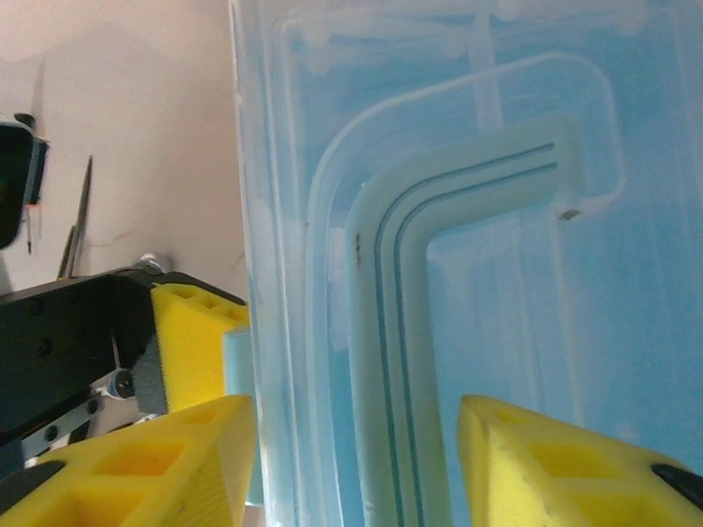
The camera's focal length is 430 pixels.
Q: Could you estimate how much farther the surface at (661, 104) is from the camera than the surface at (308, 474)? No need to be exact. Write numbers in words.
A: Seven centimetres
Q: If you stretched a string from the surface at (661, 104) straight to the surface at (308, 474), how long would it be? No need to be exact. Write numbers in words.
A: Twenty centimetres
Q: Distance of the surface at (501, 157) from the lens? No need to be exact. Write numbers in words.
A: Ten centimetres
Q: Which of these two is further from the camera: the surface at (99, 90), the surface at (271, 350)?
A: The surface at (99, 90)
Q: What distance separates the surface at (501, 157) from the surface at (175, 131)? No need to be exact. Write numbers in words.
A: Thirty-one centimetres
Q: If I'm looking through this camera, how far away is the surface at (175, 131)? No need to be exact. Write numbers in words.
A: Thirty-four centimetres
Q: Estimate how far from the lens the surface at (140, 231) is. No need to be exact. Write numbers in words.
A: Thirty-six centimetres
